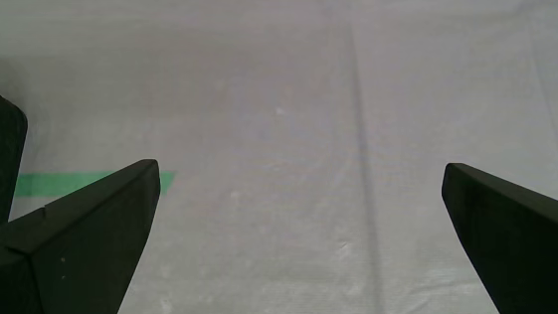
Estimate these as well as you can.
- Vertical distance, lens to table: 32.2 cm
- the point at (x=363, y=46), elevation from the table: 0.0 cm
